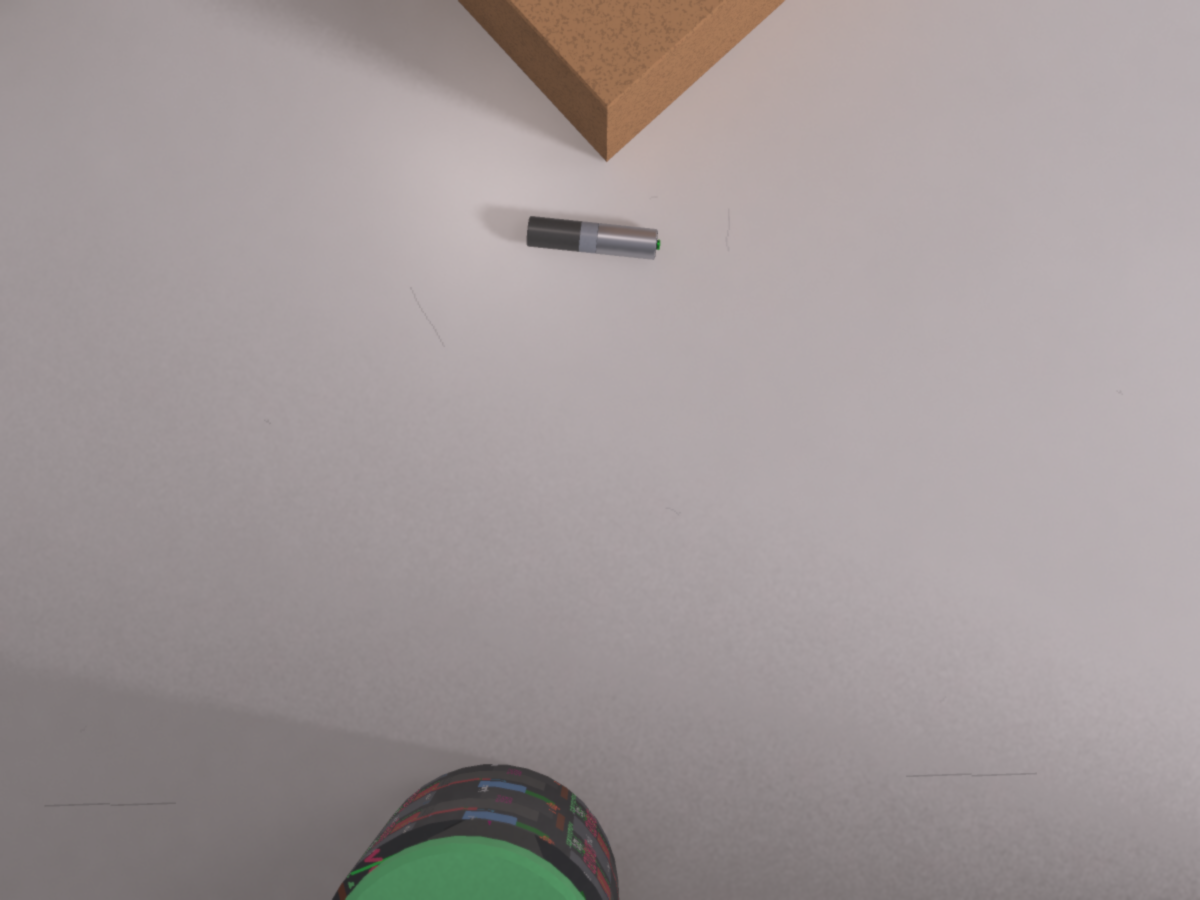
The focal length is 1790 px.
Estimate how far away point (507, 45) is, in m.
0.602
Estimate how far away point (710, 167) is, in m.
0.615
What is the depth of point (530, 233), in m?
0.604
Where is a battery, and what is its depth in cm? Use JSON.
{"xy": [592, 237], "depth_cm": 60.4}
